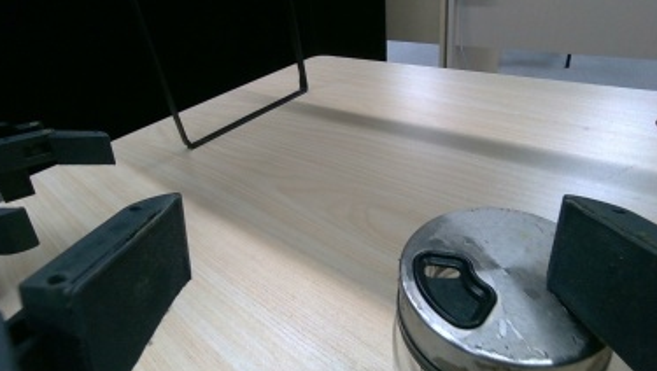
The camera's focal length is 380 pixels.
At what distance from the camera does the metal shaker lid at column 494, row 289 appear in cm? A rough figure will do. 10cm
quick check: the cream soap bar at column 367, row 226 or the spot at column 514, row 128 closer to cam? Not found
